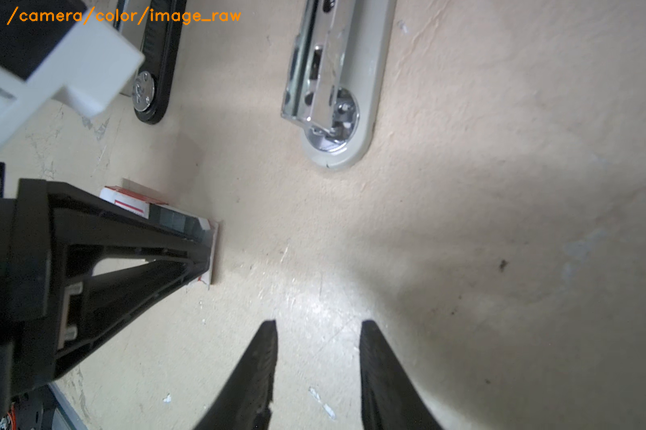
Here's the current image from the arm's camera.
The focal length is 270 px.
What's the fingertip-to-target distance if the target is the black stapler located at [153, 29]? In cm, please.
22.3 centimeters
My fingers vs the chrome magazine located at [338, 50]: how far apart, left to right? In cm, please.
1.0 centimeters right
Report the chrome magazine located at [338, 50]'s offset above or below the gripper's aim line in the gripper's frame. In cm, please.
8.3 centimeters up
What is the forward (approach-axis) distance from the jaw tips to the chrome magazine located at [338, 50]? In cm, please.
5.9 centimeters
